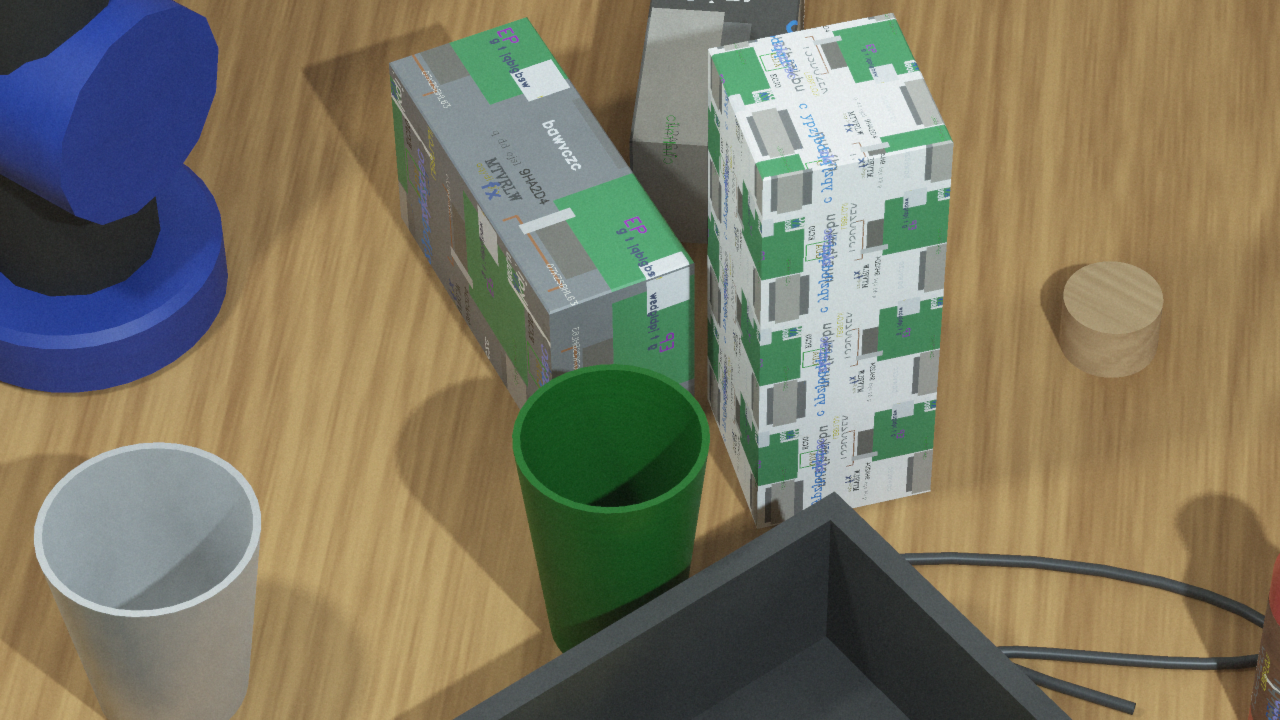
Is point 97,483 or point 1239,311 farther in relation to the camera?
point 1239,311

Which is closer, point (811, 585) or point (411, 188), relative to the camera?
point (811, 585)

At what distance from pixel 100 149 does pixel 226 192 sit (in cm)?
17.6

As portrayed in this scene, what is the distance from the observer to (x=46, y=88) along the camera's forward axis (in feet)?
5.062

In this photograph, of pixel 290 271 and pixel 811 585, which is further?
pixel 290 271

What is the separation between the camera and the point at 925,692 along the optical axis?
151.2 cm

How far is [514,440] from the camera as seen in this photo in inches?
58.66

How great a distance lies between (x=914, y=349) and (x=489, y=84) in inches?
8.89

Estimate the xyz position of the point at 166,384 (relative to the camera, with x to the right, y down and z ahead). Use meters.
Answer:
(-0.200, 0.010, 1.662)

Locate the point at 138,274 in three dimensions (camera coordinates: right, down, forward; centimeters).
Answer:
(-21.1, -3.6, 165.7)

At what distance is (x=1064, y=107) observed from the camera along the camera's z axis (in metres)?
1.768

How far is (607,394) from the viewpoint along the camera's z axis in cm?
152.2

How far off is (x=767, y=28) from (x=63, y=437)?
35.2 centimetres

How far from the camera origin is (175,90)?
62.67 inches

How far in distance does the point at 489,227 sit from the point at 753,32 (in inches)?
7.22

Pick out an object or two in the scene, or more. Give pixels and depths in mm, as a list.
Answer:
- cup [152,559]: 1547 mm

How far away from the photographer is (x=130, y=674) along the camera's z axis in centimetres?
149.3

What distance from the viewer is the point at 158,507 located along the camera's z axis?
5.022ft
